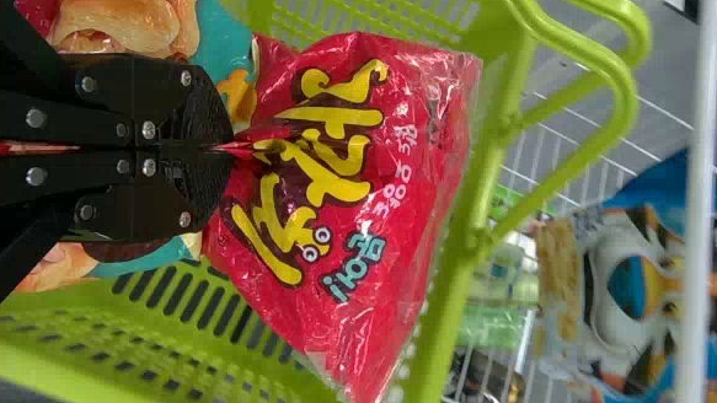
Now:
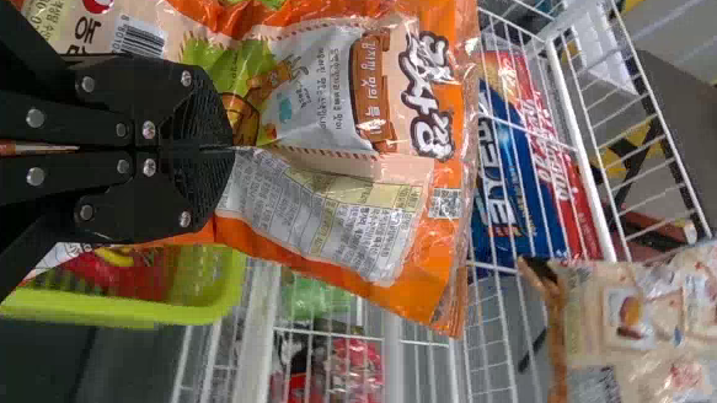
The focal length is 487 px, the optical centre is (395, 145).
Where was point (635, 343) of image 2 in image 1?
out of view
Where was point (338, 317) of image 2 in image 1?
[499, 357]
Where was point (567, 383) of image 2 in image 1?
out of view
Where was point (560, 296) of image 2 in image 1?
out of view
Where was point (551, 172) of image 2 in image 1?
out of view
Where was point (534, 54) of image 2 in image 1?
out of view
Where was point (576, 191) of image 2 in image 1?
out of view
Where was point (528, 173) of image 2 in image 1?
out of view
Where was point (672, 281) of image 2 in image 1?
out of view
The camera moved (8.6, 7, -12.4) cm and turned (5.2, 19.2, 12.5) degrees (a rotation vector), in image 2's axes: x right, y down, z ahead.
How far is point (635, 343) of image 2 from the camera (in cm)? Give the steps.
Same point in image 1: out of view, so can't triangulate
Estimated depth ≈ 31.8 cm
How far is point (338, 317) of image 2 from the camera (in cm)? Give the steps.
Same point in image 1: (499, 357)
Lens distortion: small
With the camera's turn undone = (499, 357) rotated by (-5.2, -19.2, -12.5) degrees = (385, 394)
Disparity in y = 394 - 317 = 77 px
Pixels from centre = 394 - 145 = 249 px
Depth = (focal length * move down - pixels from centre * move ahead) / disparity = (487 * 7 - 249 * (-12.4)) / 77 = (3409 - (-3087.6)) / 77 = 6496.6 / 77 = 84.4 cm
